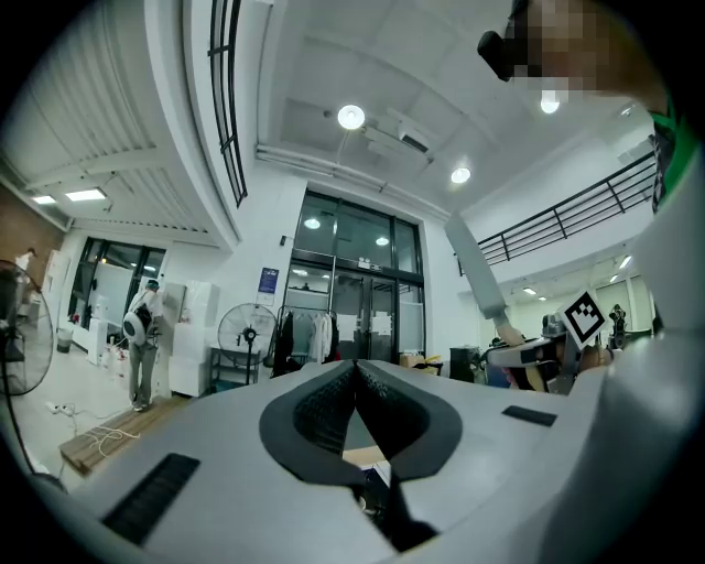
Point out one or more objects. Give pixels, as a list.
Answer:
- raised pan (476, 273)

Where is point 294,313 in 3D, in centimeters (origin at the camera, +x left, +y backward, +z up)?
(111.1, -306.7, -61.2)

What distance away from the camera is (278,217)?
333.8 cm

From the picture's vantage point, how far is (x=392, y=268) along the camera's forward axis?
466.5 cm

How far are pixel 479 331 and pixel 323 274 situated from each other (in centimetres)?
552.8

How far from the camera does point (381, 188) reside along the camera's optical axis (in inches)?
174.38

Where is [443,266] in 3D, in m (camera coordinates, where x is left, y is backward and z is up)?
(-2.981, -5.095, 0.510)

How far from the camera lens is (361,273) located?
414.0 centimetres

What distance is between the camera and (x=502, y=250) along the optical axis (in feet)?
12.55

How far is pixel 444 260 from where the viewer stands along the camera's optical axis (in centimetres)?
519.1

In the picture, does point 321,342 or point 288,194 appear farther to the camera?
point 288,194

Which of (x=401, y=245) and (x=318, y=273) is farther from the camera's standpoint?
(x=401, y=245)

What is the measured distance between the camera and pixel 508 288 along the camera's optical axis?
13.071ft

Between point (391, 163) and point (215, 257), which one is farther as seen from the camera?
point (391, 163)

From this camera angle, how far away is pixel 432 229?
17.614ft

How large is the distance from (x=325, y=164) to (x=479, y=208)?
17.382 ft

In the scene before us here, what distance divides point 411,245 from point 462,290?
2285mm

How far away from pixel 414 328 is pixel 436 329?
2.051 ft
